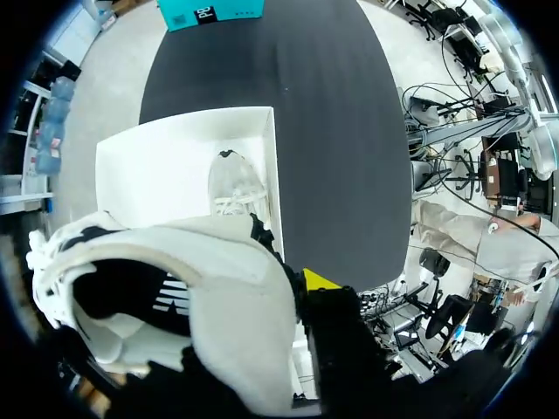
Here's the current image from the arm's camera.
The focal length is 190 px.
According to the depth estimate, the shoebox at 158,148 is 30.7cm from the camera.
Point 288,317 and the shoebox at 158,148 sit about 39.2cm from each other.
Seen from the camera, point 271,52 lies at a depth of 34.0cm.
